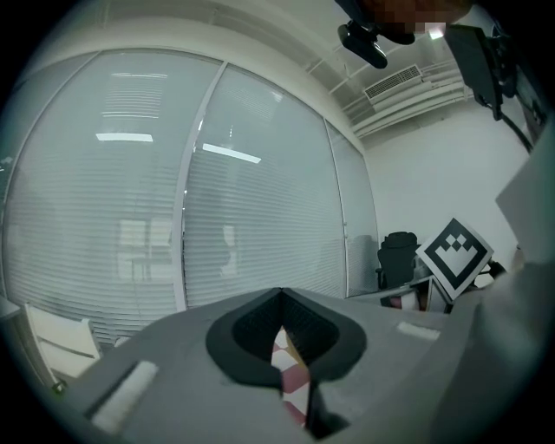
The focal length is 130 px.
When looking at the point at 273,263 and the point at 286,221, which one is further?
the point at 286,221

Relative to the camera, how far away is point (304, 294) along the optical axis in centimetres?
9.5

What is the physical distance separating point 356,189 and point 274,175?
1078 millimetres

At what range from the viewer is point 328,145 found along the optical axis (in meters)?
1.050

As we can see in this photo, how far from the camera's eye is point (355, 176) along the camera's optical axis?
4.396ft

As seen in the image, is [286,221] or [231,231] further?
[286,221]

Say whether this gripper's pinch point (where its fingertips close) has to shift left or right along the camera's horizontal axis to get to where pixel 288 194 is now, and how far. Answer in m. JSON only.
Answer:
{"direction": "right", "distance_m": 0.041}

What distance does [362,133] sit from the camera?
1.610 meters

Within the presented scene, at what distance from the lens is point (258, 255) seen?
1.788 ft

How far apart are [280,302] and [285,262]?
21.11 inches

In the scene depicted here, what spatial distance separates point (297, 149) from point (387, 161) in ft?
5.904

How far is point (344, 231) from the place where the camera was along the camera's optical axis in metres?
0.974

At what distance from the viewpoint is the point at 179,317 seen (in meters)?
0.056

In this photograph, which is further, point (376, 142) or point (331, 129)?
point (376, 142)

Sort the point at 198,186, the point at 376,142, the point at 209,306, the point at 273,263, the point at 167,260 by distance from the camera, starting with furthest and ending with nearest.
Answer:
the point at 376,142, the point at 273,263, the point at 198,186, the point at 167,260, the point at 209,306

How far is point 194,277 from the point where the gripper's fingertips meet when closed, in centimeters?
43.4

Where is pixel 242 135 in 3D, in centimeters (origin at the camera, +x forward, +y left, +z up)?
(56.7, 18.2, 43.1)

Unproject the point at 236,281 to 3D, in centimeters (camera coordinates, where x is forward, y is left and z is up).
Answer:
(47.3, 16.7, -23.1)

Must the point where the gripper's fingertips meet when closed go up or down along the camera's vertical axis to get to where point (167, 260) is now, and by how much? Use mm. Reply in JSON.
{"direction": "down", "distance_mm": 72}

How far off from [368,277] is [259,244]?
1.387 m

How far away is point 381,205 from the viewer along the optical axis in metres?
1.603

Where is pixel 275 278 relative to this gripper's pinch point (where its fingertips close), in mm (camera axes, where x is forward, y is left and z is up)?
(463, 26, -206)

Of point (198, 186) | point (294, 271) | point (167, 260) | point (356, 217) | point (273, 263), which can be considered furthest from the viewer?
point (356, 217)

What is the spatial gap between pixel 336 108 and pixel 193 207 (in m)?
2.267

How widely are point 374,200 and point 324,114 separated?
4.470 feet

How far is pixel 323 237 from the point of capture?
0.811 m

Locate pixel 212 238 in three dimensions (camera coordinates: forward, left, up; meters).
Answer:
(0.447, 0.246, -0.060)
